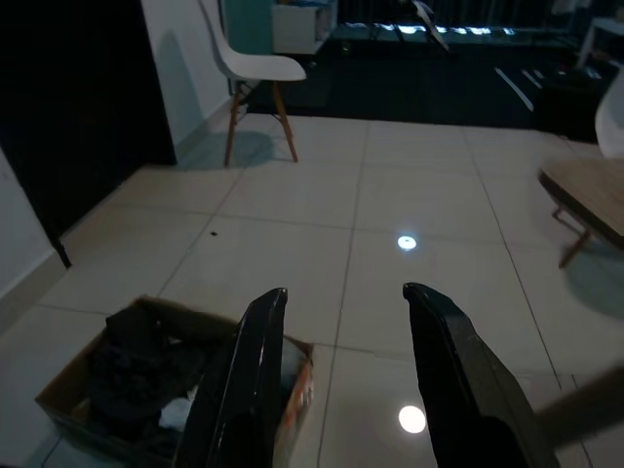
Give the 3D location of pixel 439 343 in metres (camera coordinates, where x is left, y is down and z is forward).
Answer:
(-0.027, 0.024, 0.083)

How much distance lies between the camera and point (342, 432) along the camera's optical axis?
2.790 feet

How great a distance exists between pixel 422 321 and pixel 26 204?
1329 millimetres

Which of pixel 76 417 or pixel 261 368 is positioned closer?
pixel 261 368

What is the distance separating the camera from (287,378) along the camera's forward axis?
2.552ft

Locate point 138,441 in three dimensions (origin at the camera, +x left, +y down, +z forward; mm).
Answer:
(290, 353, 668)

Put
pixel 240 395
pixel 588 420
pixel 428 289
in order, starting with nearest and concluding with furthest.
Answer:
pixel 240 395 → pixel 428 289 → pixel 588 420

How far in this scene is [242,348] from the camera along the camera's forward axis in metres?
0.080

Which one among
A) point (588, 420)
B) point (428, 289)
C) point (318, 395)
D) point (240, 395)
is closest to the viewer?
point (240, 395)

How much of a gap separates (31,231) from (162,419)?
0.804m

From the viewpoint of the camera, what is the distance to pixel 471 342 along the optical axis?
0.080 meters

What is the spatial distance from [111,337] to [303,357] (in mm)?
400

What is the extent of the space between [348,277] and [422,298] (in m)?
1.159

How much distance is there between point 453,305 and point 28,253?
1.349 meters

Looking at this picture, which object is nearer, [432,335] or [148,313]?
[432,335]

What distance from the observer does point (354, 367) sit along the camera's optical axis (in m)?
0.978

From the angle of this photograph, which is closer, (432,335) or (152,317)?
(432,335)

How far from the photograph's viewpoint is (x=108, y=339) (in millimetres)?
828

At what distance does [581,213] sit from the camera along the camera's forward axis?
0.290 meters

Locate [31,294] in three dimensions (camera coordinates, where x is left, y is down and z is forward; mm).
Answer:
(805, 185, 1145)

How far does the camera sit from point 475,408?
70 mm

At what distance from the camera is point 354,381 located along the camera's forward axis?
0.946 m
